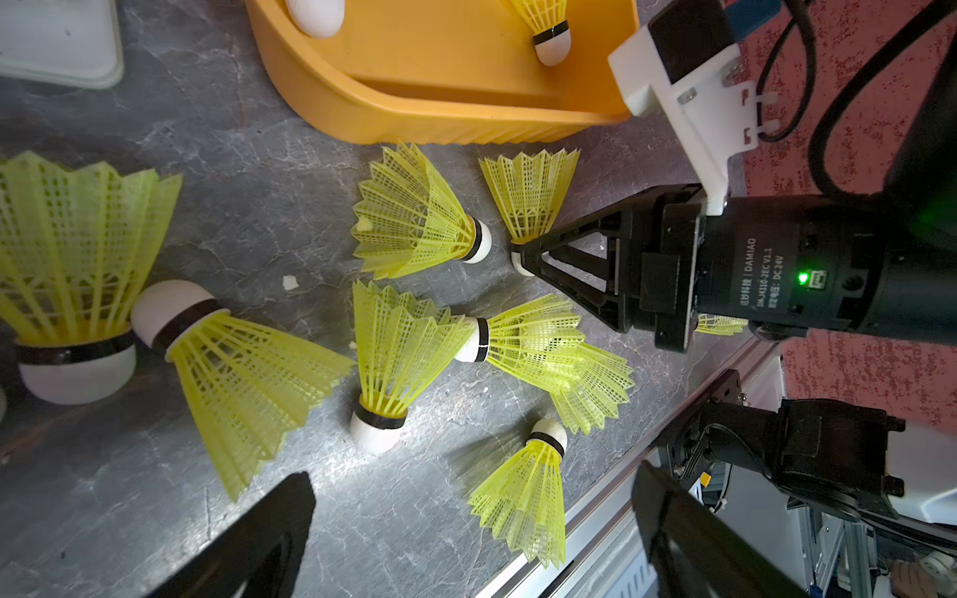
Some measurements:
In the camera image, does the shuttlecock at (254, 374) fail to be on the gripper's right? yes
If the photo were mistakenly rotated 180 degrees and then flipped left-to-right, which side of centre would the shuttlecock be on, left or right? left
